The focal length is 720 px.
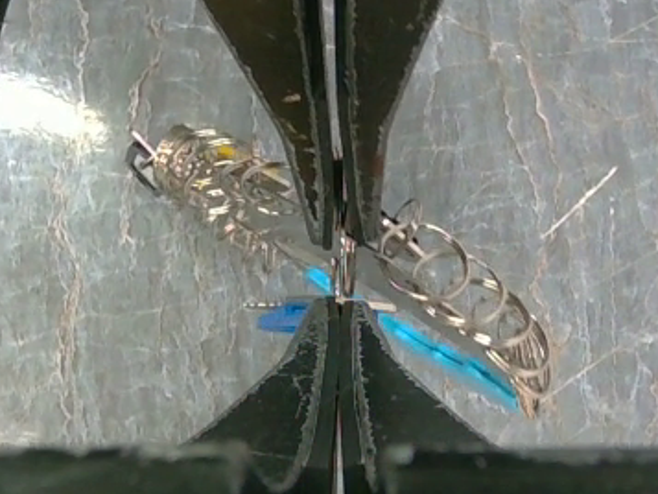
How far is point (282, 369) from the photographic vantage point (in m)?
0.110

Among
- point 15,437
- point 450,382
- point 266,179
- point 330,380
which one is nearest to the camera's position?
point 330,380

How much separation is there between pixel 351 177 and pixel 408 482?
0.354 feet

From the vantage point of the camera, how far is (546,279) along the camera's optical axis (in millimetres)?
393

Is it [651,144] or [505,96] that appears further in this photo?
[651,144]

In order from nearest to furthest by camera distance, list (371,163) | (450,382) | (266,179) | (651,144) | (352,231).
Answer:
(371,163)
(352,231)
(266,179)
(450,382)
(651,144)

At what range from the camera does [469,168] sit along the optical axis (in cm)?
38.4

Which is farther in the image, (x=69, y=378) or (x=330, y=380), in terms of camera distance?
(x=69, y=378)

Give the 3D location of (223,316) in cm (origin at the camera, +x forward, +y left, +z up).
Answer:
(34.2, 4.9, -3.2)

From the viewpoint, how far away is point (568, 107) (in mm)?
404

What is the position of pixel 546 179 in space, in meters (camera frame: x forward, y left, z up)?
(0.397, -0.121, 0.038)

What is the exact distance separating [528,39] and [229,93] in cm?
17.4

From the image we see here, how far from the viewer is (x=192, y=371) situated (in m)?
0.337

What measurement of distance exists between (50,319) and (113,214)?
0.176 ft

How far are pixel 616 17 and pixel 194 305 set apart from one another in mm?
296

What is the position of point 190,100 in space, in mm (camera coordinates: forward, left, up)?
(345, 66, 70)

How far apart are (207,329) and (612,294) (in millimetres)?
227

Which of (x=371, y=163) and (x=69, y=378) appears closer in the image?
(x=371, y=163)

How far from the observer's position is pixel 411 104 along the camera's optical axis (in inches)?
14.86

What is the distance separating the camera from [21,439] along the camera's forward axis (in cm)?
31.5

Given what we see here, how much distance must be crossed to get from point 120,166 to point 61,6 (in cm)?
7.9

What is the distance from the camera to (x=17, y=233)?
1.050 feet

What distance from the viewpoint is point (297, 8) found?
103mm
